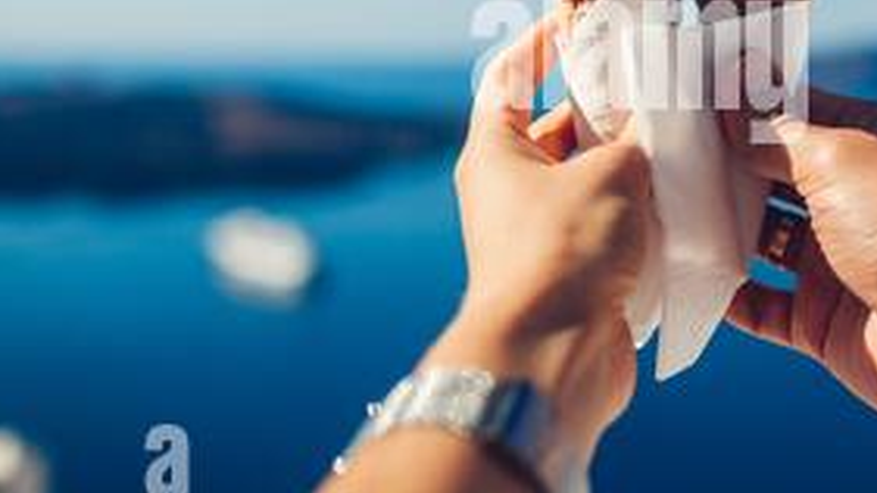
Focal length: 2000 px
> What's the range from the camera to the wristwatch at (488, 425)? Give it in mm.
Close to 521 mm.
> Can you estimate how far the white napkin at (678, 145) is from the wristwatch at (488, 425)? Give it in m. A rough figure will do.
0.20 m or so.
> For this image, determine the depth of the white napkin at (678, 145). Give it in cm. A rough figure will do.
It's 70 cm away.
